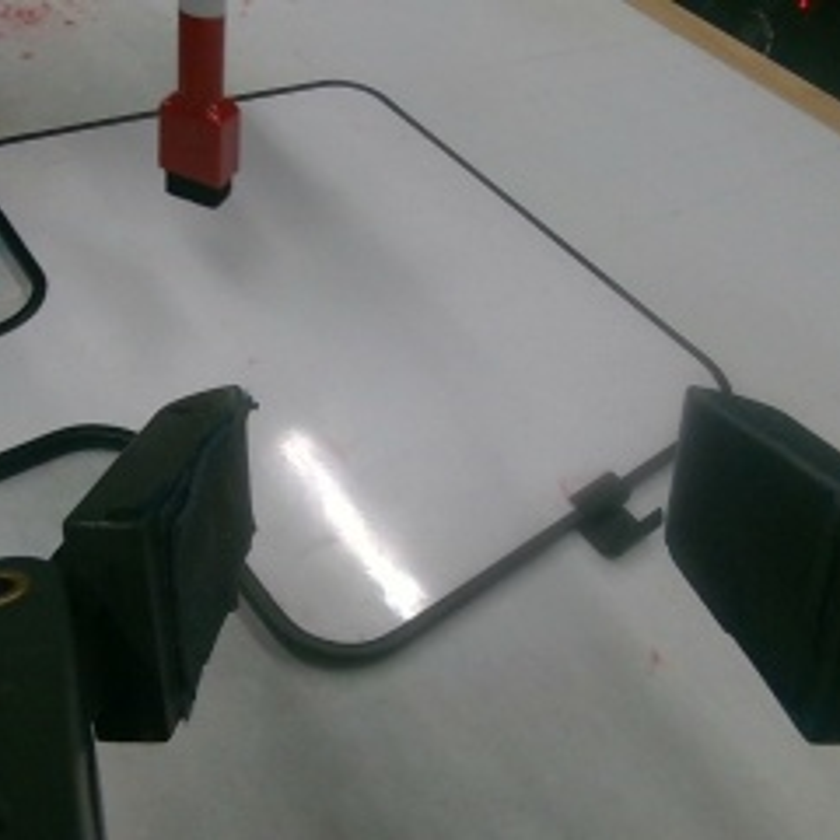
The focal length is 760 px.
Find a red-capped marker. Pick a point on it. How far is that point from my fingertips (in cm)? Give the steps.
Where the fingertips would meet: at (461, 464), depth ≈ 11.2 cm
Red-capped marker: at (197, 113), depth ≈ 17.0 cm
Ahead = object depth − fingertip depth = 17.0 − 11.2 = 5.8 cm
Right of the fingertips ≈ -5.4 cm
Down from the fingertips ≈ -7.5 cm
Distance = √(ahead² + right² + down²) = √(5.8² + (-5.4)² + (-7.5)²) = 10.9 cm
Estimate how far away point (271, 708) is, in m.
0.148
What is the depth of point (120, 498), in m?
0.072
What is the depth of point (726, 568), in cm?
9.0
